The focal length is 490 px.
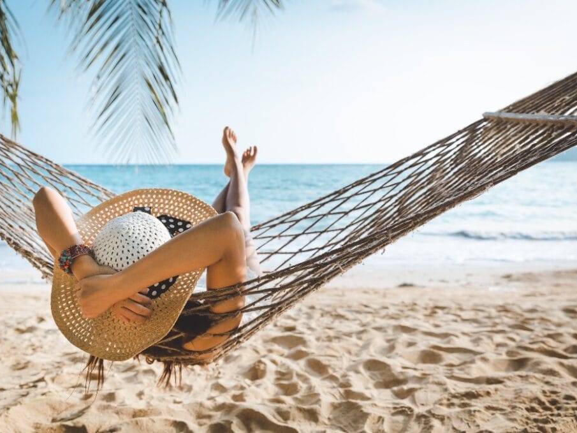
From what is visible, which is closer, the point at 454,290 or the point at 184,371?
the point at 184,371

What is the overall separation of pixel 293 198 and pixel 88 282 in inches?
421

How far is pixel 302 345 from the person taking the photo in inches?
80.4

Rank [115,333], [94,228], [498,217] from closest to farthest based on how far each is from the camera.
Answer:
[115,333], [94,228], [498,217]

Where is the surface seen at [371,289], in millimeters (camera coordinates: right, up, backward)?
(601, -532, -3532)

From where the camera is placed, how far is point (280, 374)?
5.67 feet

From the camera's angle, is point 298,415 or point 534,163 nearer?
point 534,163

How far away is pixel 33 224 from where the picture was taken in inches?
64.6

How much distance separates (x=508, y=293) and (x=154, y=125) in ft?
9.17

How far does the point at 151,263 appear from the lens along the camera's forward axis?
37.4 inches

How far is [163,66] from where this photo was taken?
4.27ft

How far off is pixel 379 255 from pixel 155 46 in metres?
4.23

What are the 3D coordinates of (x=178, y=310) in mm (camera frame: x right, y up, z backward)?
(-230, -198, -1024)

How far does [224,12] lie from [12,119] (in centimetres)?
113

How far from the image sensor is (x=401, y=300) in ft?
9.80

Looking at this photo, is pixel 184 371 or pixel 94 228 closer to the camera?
pixel 94 228

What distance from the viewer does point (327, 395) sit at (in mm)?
1533

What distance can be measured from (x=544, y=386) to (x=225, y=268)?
3.65ft

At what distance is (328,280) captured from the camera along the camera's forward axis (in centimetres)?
114

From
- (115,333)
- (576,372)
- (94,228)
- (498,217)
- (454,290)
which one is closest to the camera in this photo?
(115,333)

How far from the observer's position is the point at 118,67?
4.06 ft

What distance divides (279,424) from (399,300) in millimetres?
1788

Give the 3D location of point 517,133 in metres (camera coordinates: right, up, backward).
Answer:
(0.72, 0.26, -1.54)
